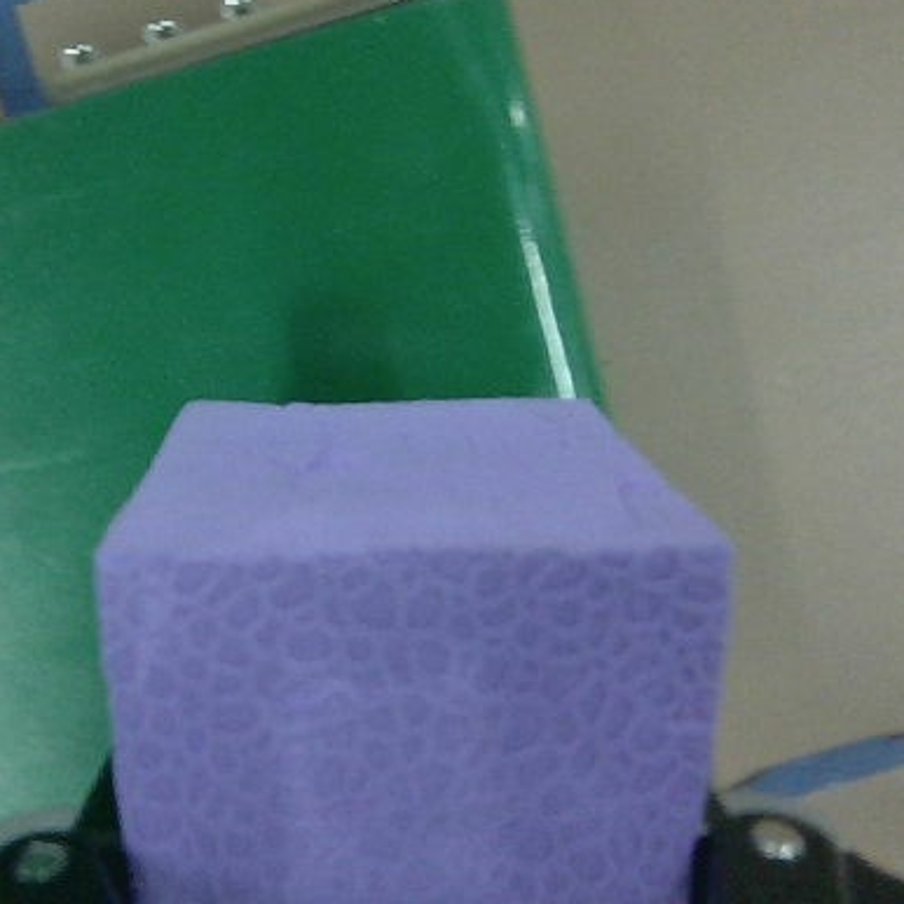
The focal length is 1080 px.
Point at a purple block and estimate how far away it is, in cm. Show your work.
Position in the image: (413, 635)
Edge pixels: (106, 652), (722, 652)
Apparent size = 722 - 106 = 616 px
Real size: about 6.1 cm
Distance from the camera = focal length * real size / apparent size = 1080 * 6.1 / 616 = 10.7 cm
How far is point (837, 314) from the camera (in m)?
0.26
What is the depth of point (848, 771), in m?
0.27
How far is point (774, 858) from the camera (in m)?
0.11
